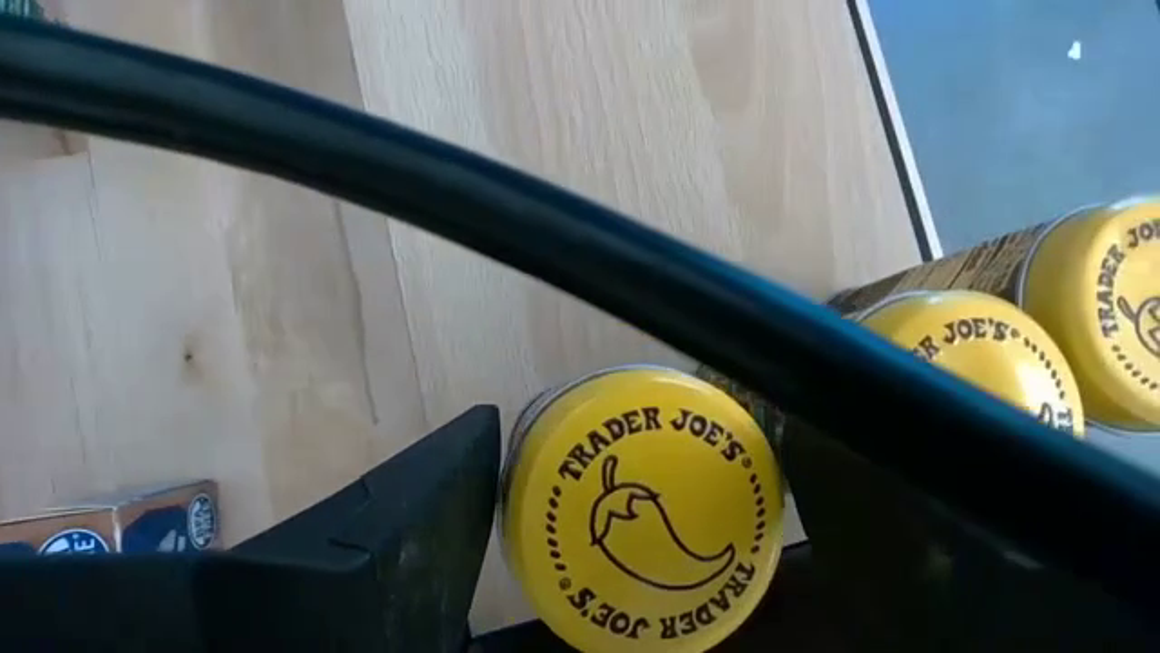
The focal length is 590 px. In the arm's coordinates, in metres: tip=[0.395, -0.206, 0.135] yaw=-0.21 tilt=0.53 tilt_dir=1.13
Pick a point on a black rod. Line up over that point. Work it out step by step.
Black rod: at (544, 229)
Where the gripper would land: (645, 428)
Error right in the picture ≈ -0.023 m
Error up in the picture ≈ 0.017 m
Picture right, in the arm's axes = (cos(yaw), sin(yaw)) = (cos(-0.21), sin(-0.21)) = (0.978, -0.208)
Picture up, in the arm's axes = (-sin(yaw), cos(yaw)) = (0.208, 0.978)
Move = error right × picture right + error up × picture up = -0.023 × (0.978, -0.208) + 0.017 × (0.208, 0.978) = (-0.019, 0.021) m
Goal = tip + move = (0.395, -0.206) + (-0.019, 0.021) = (0.376, -0.185) m
Distance to move = √((-0.019)² + 0.021²) = 0.028 m
Lined up already (within 0.02 m)? 0.028 ≥ 0.02, so no
